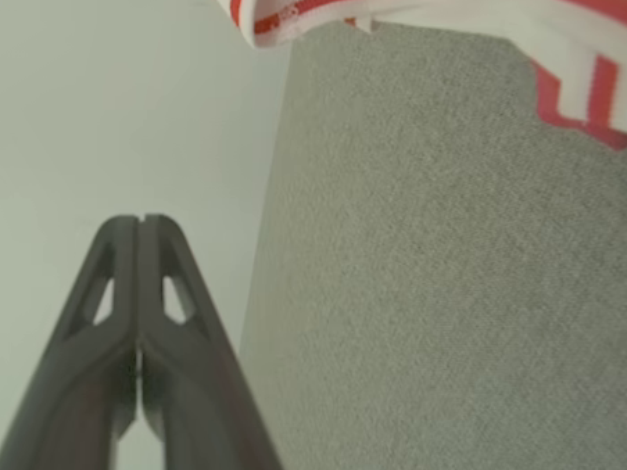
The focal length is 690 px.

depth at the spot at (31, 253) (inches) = 23
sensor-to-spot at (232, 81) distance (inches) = 23
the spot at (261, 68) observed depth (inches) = 23
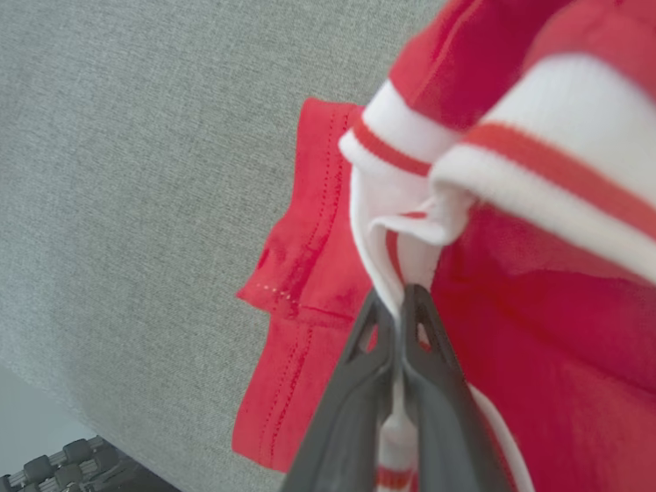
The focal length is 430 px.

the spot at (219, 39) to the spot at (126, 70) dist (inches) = 2
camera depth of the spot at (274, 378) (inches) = 7
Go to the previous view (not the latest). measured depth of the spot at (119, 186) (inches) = 24
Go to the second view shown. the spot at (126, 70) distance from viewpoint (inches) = 9
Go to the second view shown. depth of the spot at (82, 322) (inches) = 9
